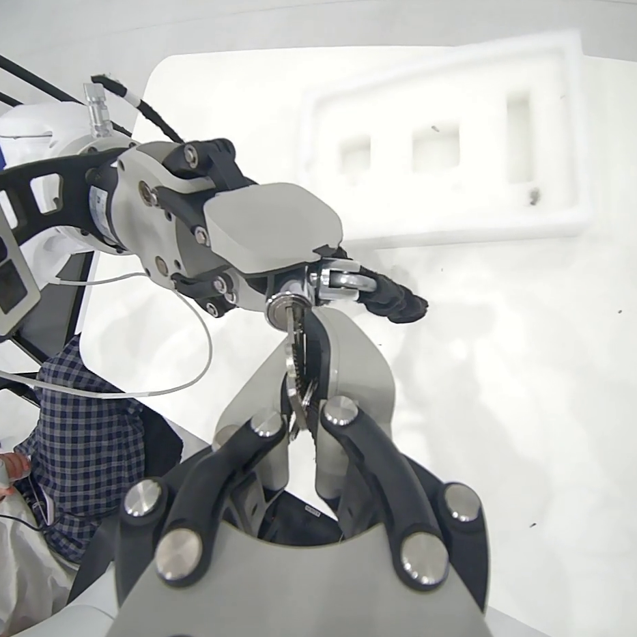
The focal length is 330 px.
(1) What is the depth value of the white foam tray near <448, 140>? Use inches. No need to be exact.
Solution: 14 inches
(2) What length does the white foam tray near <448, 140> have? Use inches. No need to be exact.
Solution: 12 inches
